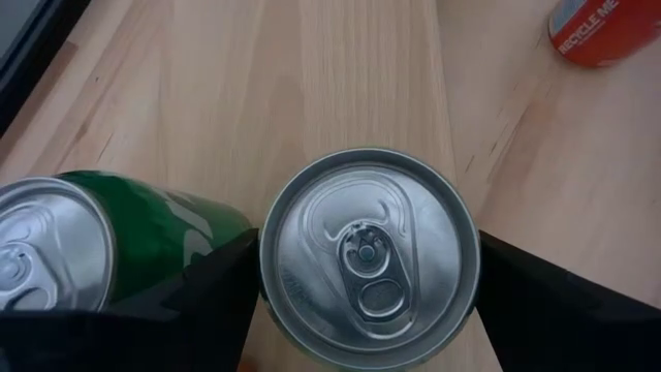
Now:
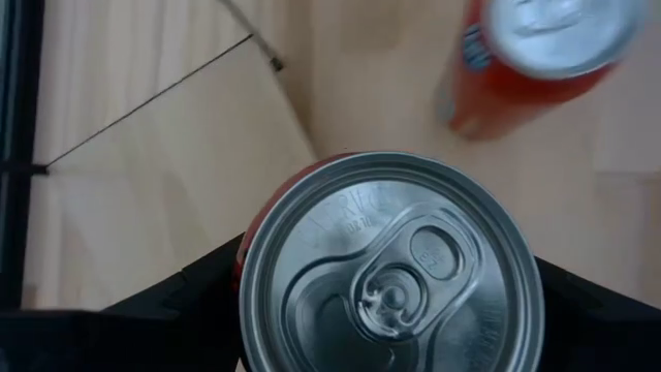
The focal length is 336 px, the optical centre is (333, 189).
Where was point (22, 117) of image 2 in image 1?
out of view
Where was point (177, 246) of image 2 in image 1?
[261, 30]
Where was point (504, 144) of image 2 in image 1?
[593, 79]
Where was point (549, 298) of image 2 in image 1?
on the gripper
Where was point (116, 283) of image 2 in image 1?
[182, 41]
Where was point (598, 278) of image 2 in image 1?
[635, 225]
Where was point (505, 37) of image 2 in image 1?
out of view
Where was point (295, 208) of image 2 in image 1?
moved
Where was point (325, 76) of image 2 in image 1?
out of view
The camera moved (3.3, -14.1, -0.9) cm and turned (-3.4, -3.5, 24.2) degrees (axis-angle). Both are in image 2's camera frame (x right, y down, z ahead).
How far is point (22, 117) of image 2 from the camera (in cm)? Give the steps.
Same point in image 1: out of view, so can't triangulate
Depth ≈ 31.1 cm
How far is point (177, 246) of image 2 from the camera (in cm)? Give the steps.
Same point in image 1: (261, 30)
Lens distortion: small
With the camera's turn undone = (261, 30) rotated by (3.4, 3.5, -24.2) degrees = (217, 49)
Shift in y = 49 - 246 = -197 px
Pixels from centre = 49 - 189 = -140 px
Depth = (focal length * move down - pixels from centre * move ahead) / shift = (336 * (-14.1) - (-140) * (-0.9)) / (-197) = (-4737.6 - 126) / (-197) = -4863.6 / (-197) = 24.7 cm
